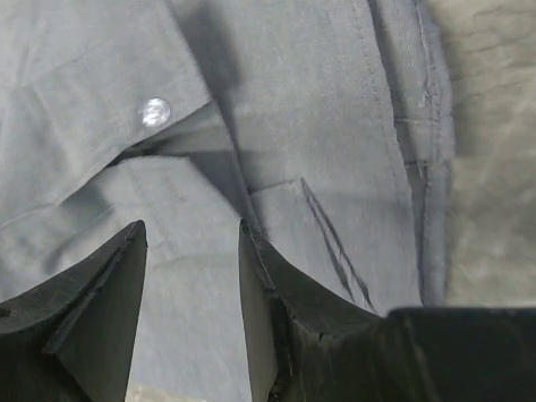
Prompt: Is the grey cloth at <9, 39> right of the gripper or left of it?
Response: The answer is left.

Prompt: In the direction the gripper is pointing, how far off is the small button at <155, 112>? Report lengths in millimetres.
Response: Something like 71 millimetres.

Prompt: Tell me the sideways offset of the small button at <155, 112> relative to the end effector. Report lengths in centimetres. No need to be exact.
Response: Roughly 2 centimetres left.

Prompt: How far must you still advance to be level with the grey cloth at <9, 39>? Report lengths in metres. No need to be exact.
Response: Around 0.16 metres to go.

